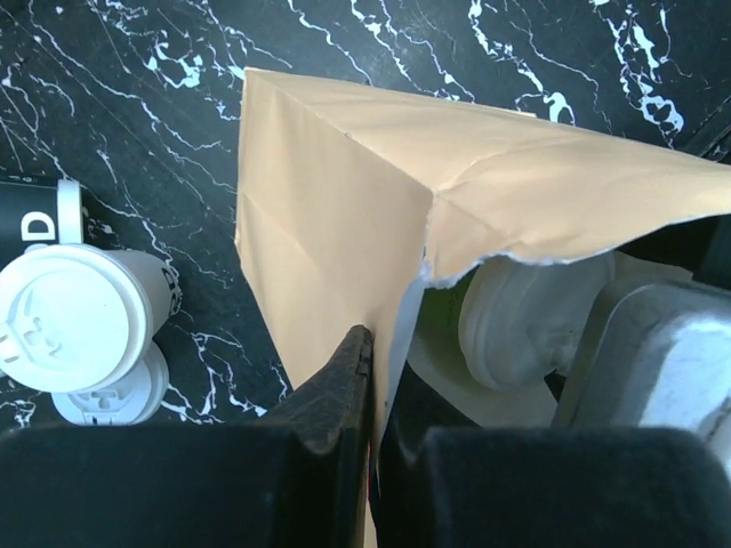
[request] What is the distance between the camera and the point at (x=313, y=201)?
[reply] 15.4 centimeters
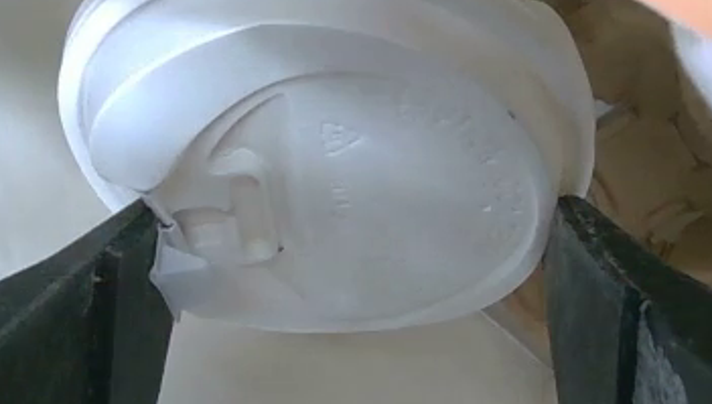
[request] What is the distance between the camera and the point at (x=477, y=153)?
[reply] 13.3 centimeters
